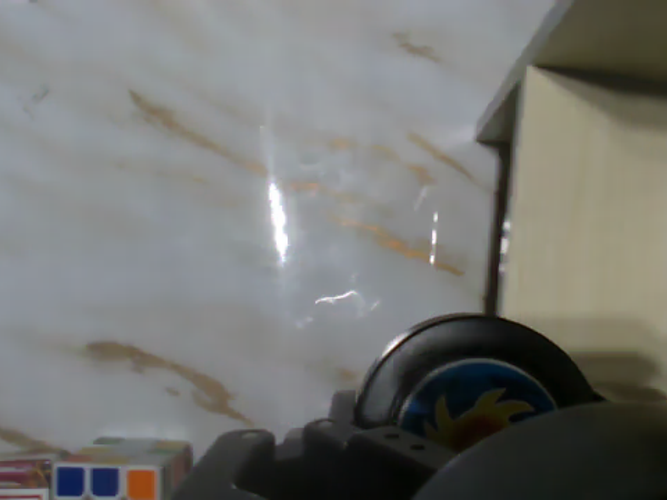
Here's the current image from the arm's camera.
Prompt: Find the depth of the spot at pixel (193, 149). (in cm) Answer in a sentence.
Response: The image puts the spot at pixel (193, 149) at a depth of 38.1 cm.

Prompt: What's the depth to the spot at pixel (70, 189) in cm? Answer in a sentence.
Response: Seen from the camera, the spot at pixel (70, 189) lies at a depth of 38.2 cm.

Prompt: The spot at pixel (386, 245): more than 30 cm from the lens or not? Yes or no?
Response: yes

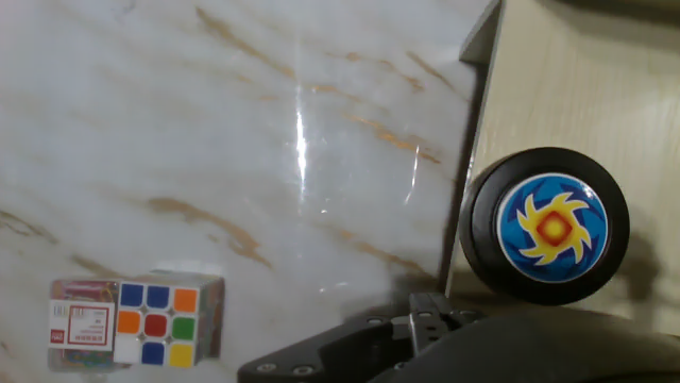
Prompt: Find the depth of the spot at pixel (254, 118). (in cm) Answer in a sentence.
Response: The image puts the spot at pixel (254, 118) at a depth of 38.5 cm.

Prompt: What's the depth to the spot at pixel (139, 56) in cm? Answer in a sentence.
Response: Seen from the camera, the spot at pixel (139, 56) lies at a depth of 38.6 cm.

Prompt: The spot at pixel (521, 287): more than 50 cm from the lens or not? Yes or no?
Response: no

